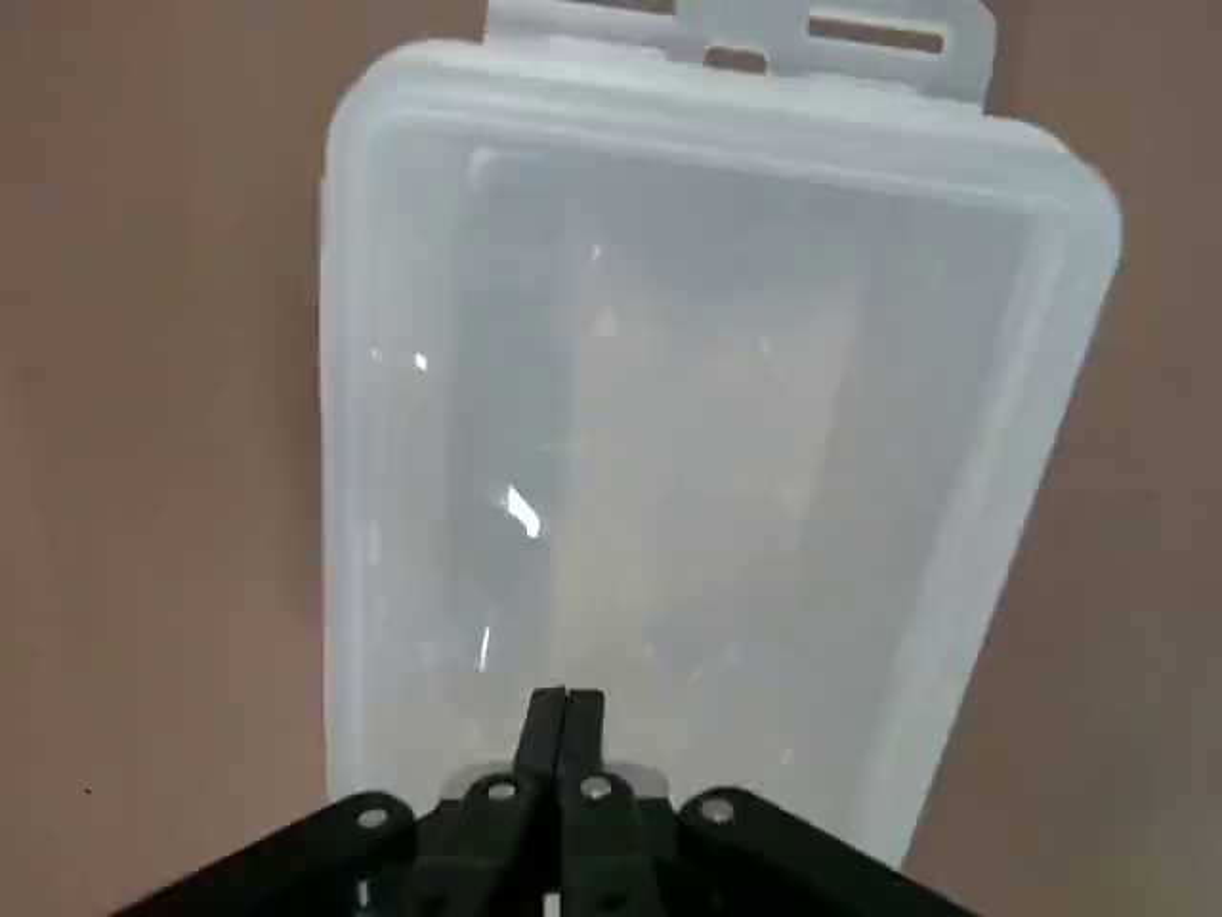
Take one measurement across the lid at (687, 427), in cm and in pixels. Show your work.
True size ≈ 19.7 cm
Opposite edges: (324, 423), (1055, 433)
Size in pixels = √((1055 - 324)² + (433 - 423)²) = 731 px
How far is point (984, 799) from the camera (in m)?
0.33
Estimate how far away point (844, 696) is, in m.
0.29
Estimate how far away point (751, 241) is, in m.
0.24
